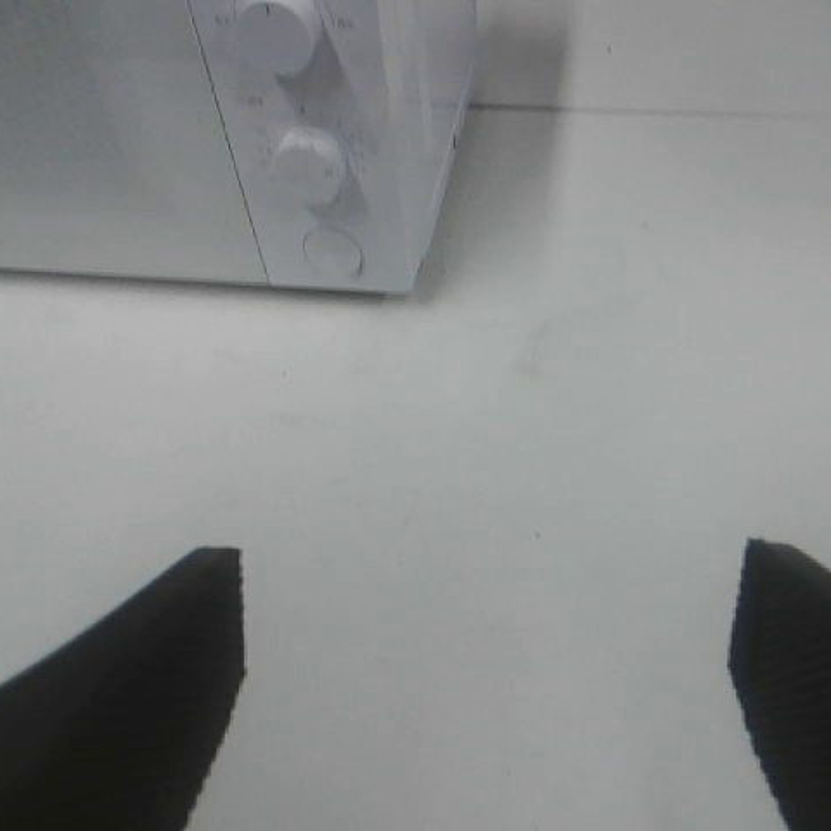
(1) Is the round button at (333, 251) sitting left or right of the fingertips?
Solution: left
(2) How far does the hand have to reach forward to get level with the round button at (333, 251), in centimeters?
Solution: approximately 41.0 cm
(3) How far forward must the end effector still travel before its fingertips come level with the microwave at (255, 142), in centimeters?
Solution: approximately 38.3 cm
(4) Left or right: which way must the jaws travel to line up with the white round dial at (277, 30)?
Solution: left
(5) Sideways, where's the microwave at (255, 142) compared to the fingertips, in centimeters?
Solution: left: 11.7 cm
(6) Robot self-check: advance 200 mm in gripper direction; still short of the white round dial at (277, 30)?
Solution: yes
